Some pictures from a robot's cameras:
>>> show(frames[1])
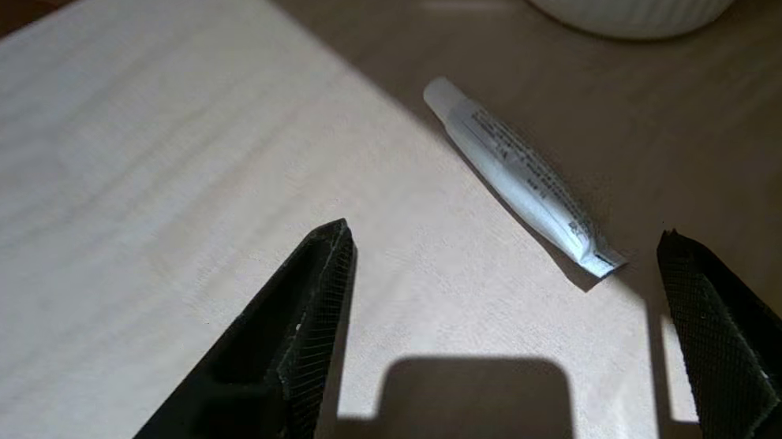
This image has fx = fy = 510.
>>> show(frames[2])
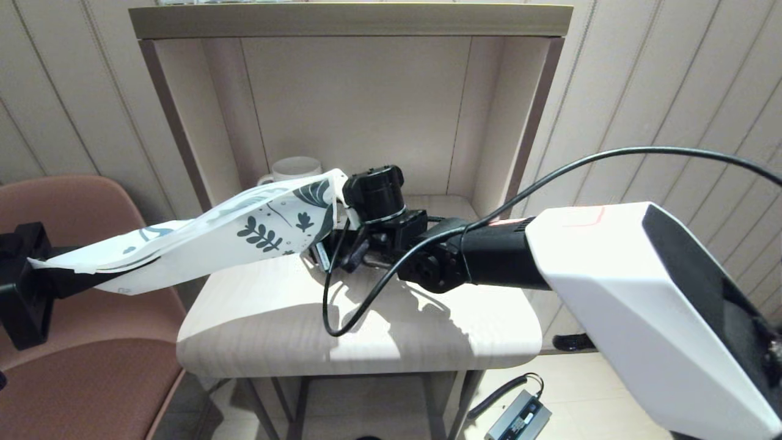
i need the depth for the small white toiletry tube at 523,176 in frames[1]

about 13.5 cm

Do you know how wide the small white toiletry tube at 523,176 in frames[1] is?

about 1.6 cm

